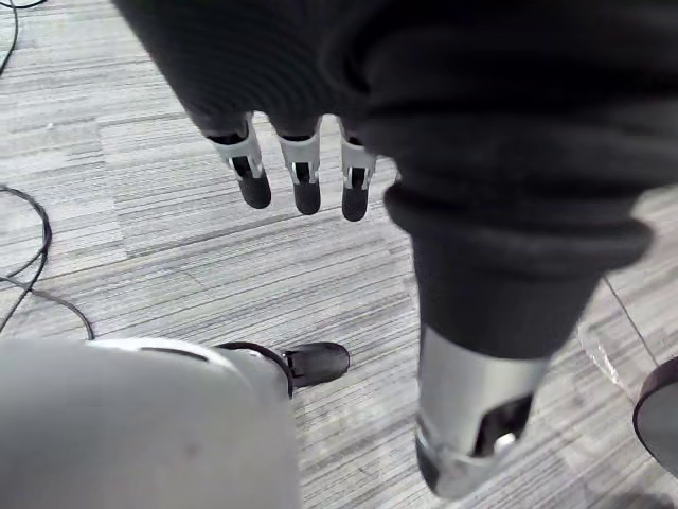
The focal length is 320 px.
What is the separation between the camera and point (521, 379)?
0.07 m

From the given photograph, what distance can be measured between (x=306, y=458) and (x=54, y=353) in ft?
1.37

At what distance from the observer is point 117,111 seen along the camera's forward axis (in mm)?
584

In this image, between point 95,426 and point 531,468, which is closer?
point 95,426

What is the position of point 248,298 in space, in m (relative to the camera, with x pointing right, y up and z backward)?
(-0.160, -0.054, -0.522)

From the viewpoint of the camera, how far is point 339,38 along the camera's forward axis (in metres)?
0.04

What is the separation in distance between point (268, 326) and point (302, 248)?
0.15 m

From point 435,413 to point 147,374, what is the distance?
0.14 metres

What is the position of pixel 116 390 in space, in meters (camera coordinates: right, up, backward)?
(-0.098, -0.053, -0.137)

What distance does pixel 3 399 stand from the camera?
0.11m

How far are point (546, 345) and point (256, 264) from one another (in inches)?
20.45

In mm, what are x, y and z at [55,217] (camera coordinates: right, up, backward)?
(-456, 74, -501)

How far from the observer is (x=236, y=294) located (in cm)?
52.0

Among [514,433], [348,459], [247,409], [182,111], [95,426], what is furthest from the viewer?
[182,111]

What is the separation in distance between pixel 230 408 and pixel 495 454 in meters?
0.17

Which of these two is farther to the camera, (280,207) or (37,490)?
(280,207)

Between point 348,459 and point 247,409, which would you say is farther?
point 348,459

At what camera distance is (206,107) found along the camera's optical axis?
2.58 inches

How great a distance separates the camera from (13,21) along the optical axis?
610 millimetres

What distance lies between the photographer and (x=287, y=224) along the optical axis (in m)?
0.58

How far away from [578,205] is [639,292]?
902 mm

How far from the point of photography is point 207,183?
572mm

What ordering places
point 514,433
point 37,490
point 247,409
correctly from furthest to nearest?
point 247,409 > point 37,490 > point 514,433
